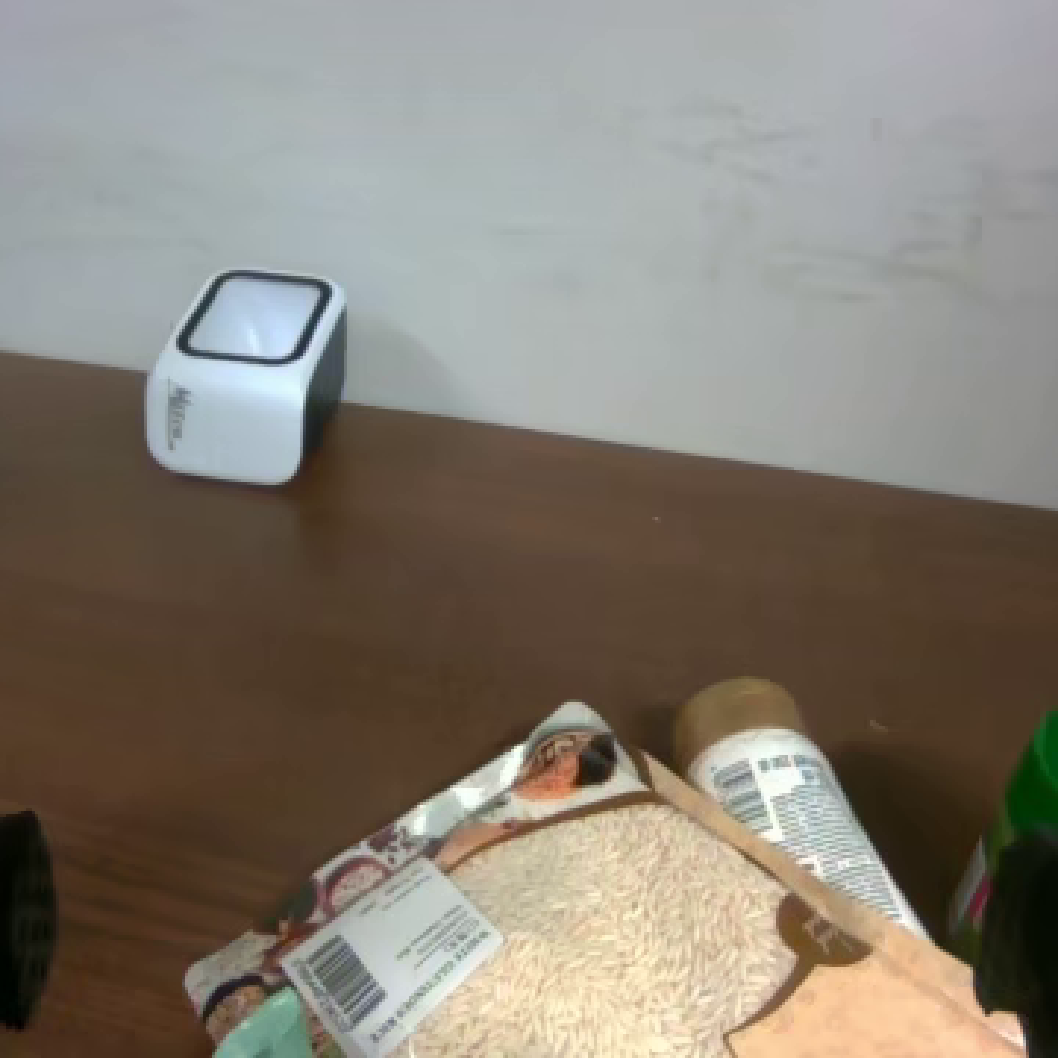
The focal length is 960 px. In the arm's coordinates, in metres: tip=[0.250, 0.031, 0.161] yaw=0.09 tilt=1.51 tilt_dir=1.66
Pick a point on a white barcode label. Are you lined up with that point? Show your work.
White barcode label: pixel (404, 944)
Spot straight below the gripper: below the image
Offset right in the image: about -0.018 m
Offset up in the image: about 0.106 m
Image right, in the arm's axes = (cos(yaw), sin(yaw)) = (cos(0.09), sin(0.09)) = (0.996, 0.090)
Image up, in the arm's axes = (-sin(yaw), cos(yaw)) = (-0.090, 0.996)
Move = offset right * image right + offset up * image up = -0.018 * (0.996, 0.090) + 0.106 * (-0.090, 0.996) = (-0.027, 0.104) m
Target = tip + move = (0.250, 0.031) + (-0.027, 0.104) = (0.223, 0.135) m
Distance to move = sqrt((-0.027)^2 + 0.104^2) = 0.107 m
Lined up (within 0.02 m)? 0.107 >= 0.02, so no
